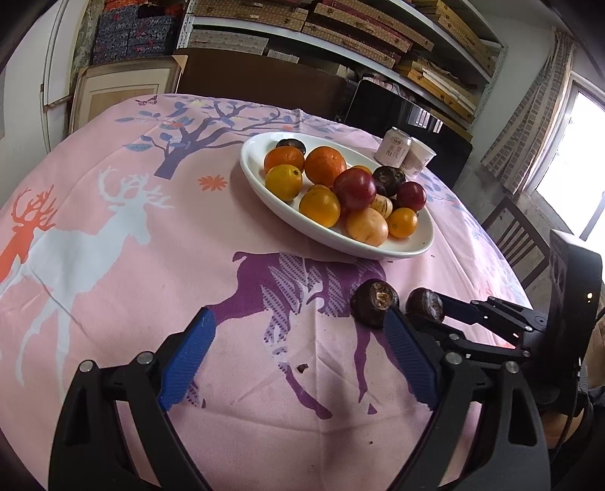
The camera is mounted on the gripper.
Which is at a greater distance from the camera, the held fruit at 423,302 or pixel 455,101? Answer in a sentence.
Between the held fruit at 423,302 and pixel 455,101, the more distant from the lens is pixel 455,101.
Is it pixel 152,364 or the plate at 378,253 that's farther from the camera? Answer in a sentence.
Between pixel 152,364 and the plate at 378,253, the more distant from the lens is the plate at 378,253.
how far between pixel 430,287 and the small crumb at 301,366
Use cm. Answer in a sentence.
The straight-line distance between pixel 430,287 and the small crumb at 301,366 is 17.7 centimetres.
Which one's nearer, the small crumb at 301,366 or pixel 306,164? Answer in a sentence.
In the comparison between the small crumb at 301,366 and pixel 306,164, the closer to the camera is the small crumb at 301,366.
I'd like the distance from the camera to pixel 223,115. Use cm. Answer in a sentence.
Pixel 223,115 sits 40.4 centimetres from the camera.
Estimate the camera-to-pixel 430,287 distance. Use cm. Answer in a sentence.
Along the camera's viewing axis, pixel 430,287 is 22.8 centimetres out.
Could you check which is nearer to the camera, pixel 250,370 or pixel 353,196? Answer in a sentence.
When pixel 250,370 and pixel 353,196 are compared by distance to the camera, the closer is pixel 250,370.
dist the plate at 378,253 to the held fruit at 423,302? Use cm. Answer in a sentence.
The real-world distance between the plate at 378,253 and the held fruit at 423,302 is approximately 5.6 centimetres.
